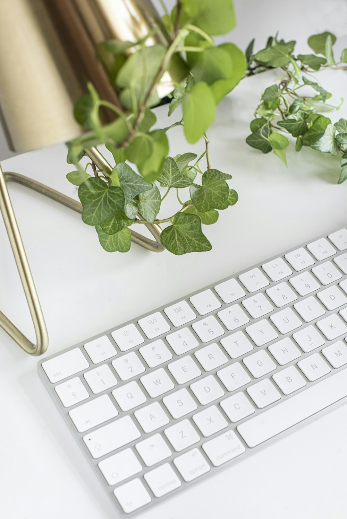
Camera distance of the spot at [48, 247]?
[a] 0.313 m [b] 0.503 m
b
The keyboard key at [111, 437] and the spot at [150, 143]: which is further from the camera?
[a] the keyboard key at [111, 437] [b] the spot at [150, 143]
a
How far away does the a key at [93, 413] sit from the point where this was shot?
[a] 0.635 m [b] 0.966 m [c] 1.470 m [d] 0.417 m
d
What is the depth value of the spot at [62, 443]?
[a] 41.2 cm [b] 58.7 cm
a
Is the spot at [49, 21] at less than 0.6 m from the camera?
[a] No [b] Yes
b
